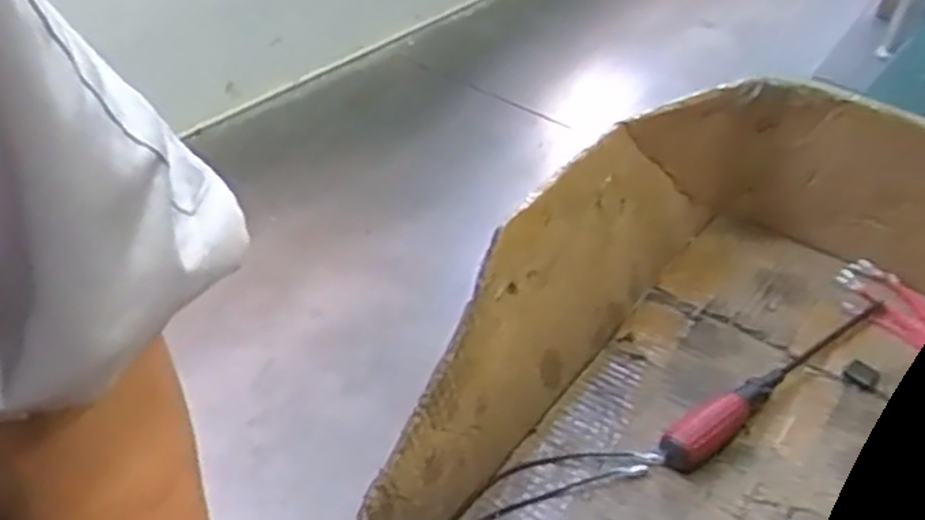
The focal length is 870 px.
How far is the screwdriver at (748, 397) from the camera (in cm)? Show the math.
Edges: (665, 466), (875, 302)
True size parallel to the image plane: about 20.7 cm
Size in pixels = sqrt((875 - 665)^2 + (466 - 302)^2) = 266 px
Depth = focal length * true size / size in pixels = 870 * 20.7 / 266 = 67.7 cm
